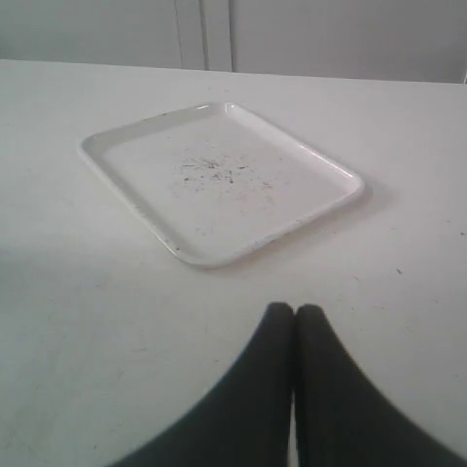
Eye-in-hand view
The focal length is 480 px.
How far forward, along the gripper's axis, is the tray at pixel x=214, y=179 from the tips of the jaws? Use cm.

Roughly 34.5cm ahead of the tips.

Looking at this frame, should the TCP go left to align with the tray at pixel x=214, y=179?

yes

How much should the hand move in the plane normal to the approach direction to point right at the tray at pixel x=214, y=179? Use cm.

You'd move 7.3cm left and 6.0cm down.

